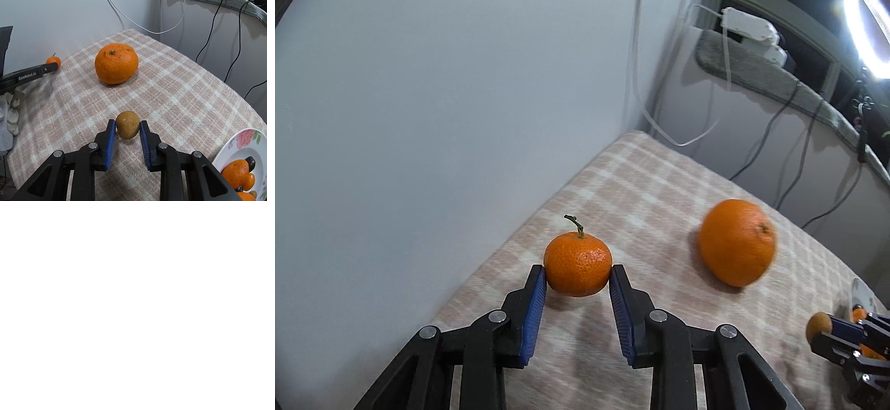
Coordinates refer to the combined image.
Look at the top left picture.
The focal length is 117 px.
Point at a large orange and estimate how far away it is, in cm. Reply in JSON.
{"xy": [116, 66], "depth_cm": 16.1}
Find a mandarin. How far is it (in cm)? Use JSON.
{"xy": [52, 61], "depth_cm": 21.2}
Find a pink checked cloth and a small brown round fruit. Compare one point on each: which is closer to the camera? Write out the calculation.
Pink checked cloth: at (173, 87), depth ≈ 17.7 cm
Small brown round fruit: at (127, 124), depth ≈ 11.0 cm
Compare the depths: 11.0 < 17.7
Closer: small brown round fruit
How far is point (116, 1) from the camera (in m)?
0.255
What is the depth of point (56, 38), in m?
0.227
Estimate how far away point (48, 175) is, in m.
0.047
